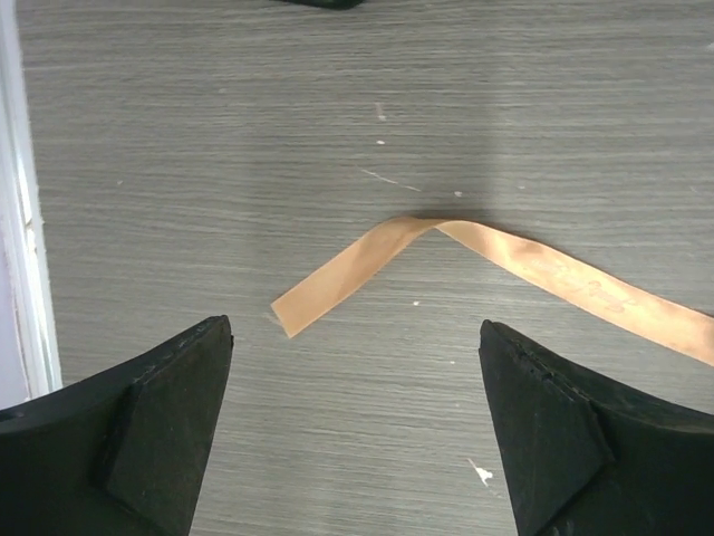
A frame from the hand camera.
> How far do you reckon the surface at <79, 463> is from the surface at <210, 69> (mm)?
About 282 millimetres.
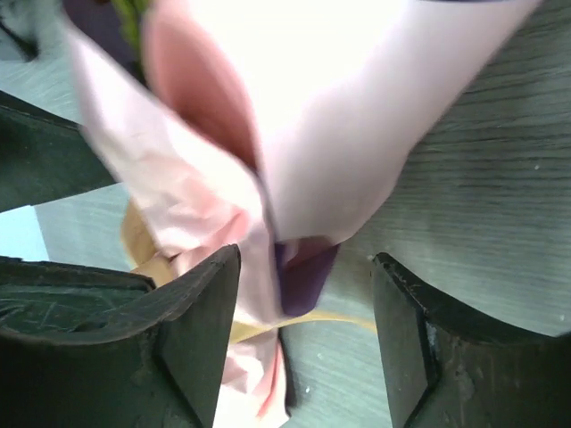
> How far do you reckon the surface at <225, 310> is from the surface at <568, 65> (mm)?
About 131 millimetres.
